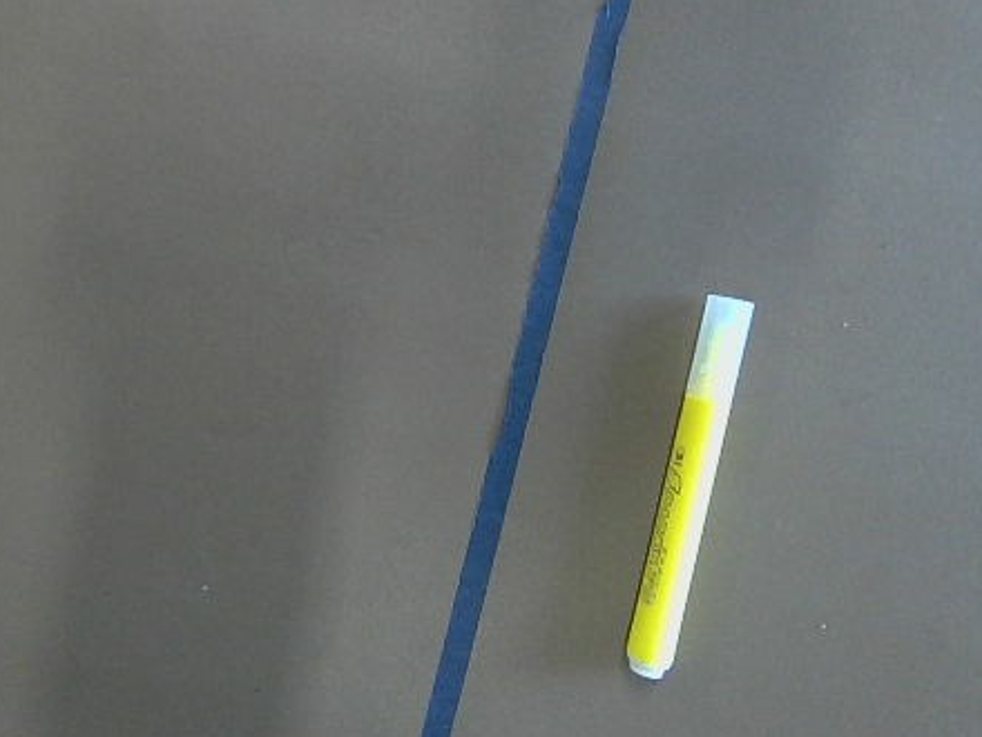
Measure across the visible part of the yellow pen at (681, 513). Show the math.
Actual size ≈ 13.1 cm
Endpoints: (644, 674), (731, 298)
Size in the image = sqrt((731 - 644)^2 + (674 - 298)^2) = 386 px
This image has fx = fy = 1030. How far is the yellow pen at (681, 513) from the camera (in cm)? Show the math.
Depth = focal length * actual size / size in the image = 1030 * 13.1 / 386 = 35.0 cm
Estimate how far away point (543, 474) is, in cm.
36.3
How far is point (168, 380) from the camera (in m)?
0.37
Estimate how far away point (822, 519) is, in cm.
35.7
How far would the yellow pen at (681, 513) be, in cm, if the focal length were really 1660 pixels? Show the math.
Depth = focal length * actual size / size in the image = 1660 * 13.1 / 386 = 56.3 cm
